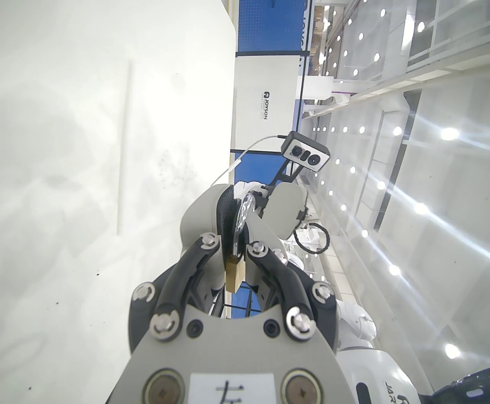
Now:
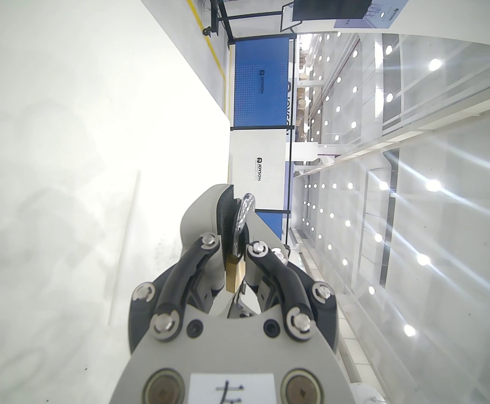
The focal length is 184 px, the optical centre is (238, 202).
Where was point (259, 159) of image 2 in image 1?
[267, 93]
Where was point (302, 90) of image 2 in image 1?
[321, 8]
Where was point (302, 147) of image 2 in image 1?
[315, 82]
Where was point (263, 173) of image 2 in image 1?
[270, 111]
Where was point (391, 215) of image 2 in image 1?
[398, 163]
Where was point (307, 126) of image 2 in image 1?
[324, 57]
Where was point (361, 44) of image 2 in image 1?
out of view
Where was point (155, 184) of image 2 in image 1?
[152, 86]
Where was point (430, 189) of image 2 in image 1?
[444, 138]
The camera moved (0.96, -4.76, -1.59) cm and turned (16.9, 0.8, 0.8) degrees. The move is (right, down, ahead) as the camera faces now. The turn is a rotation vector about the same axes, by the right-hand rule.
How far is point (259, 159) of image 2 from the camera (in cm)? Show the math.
Match in image 1: (267, 93)
Lens distortion: small
With the camera's turn undone = (267, 93) rotated by (-16.9, -0.8, -0.8) degrees = (260, 157)
Disparity in y = 157 - 159 = -2 px, too small to triangulate
Estimated depth: about 306.8 cm
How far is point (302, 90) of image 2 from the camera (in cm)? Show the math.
Match in image 1: (321, 8)
Lens distortion: too large to triangulate
Estimated depth: about 622.4 cm
